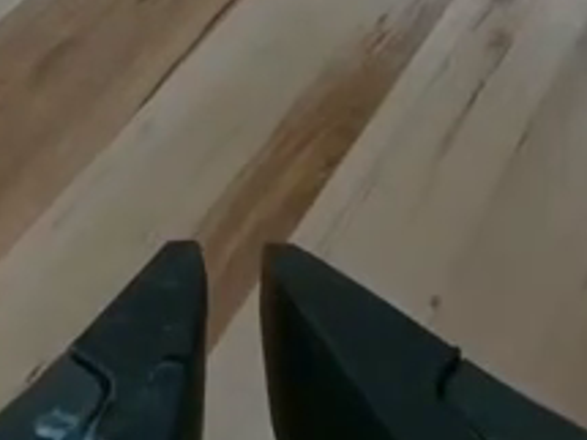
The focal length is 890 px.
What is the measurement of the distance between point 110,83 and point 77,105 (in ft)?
0.036

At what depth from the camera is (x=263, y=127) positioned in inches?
8.36

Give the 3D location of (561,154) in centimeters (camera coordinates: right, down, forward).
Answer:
(6.3, -1.6, 22.6)

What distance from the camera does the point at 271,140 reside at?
0.210 m

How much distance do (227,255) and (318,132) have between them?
0.142 feet

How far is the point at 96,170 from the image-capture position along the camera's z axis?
0.194 metres

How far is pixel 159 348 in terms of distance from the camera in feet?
0.247

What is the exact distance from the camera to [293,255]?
10.0cm

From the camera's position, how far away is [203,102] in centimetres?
21.3

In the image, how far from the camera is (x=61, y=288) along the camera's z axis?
6.91 inches

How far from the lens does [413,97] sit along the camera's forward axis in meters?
0.228

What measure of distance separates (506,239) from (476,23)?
7.3cm

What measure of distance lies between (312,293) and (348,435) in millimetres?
18

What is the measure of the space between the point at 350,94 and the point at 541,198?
1.98 inches

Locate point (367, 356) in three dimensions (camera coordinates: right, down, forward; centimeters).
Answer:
(0.6, 1.1, 7.7)

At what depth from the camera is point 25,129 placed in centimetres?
19.7

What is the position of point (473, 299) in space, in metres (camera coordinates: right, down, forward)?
(0.037, 0.016, 0.196)
